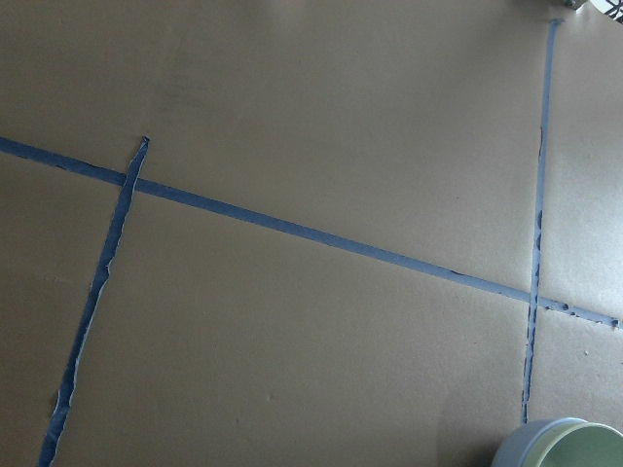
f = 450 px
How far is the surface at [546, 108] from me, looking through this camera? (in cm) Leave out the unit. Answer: 51.8
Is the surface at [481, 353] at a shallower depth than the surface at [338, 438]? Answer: no
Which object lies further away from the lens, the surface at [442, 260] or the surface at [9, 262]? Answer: surface at [442, 260]
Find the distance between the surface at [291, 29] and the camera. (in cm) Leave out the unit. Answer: 40.8
